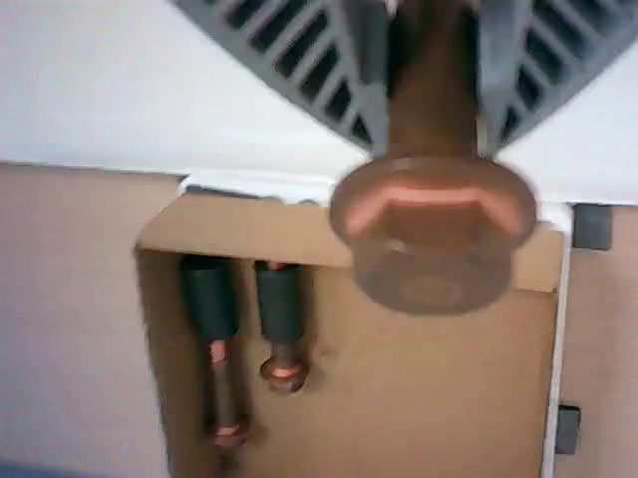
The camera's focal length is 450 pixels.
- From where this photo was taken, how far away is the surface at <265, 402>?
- 30.1 cm.
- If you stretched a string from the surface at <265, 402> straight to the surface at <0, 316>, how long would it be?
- 18.7 cm.
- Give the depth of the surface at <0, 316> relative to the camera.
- 30.2 cm.
